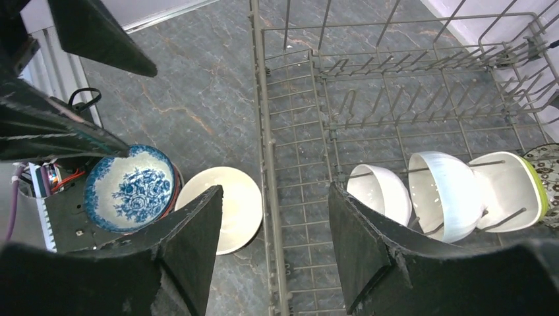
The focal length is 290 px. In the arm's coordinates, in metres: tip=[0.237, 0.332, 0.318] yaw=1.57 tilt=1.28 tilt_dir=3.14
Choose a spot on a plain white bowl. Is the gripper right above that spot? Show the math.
Plain white bowl: pixel (393, 205)
Where the gripper would land: (274, 216)
Offset right in the image ≈ 0.141 m
Offset up in the image ≈ 0.036 m
Image right, in the arm's axes = (cos(yaw), sin(yaw)) = (cos(1.57), sin(1.57)) = (0.001, 1.000)
Image up, in the arm's axes = (-sin(yaw), cos(yaw)) = (-1.000, 0.001)
Move = offset right × image right + offset up × image up = 0.141 × (0.001, 1.000) + 0.036 × (-1.000, 0.001) = (-0.036, 0.141) m
Target = tip + move = (0.237, 0.332) + (-0.036, 0.141) = (0.201, 0.473) m
Distance to move = √((-0.036)² + 0.141²) = 0.146 m
Lined up (within 0.02 m)? 0.146 ≥ 0.02, so no
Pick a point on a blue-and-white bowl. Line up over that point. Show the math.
Blue-and-white bowl: pixel (128, 182)
Where the gripper would land: (274, 216)
Offset right in the image ≈ -0.211 m
Offset up in the image ≈ 0.083 m
Image right, in the arm's axes = (cos(yaw), sin(yaw)) = (cos(1.57), sin(1.57)) = (0.001, 1.000)
Image up, in the arm's axes = (-sin(yaw), cos(yaw)) = (-1.000, 0.001)
Move = offset right × image right + offset up × image up = -0.211 × (0.001, 1.000) + 0.083 × (-1.000, 0.001) = (-0.083, -0.211) m
Target = tip + move = (0.237, 0.332) + (-0.083, -0.211) = (0.154, 0.121) m
Distance to move = √((-0.083)² + (-0.211)²) = 0.227 m
Lined up before moving (within 0.02 m)? 0.227 ≥ 0.02, so no
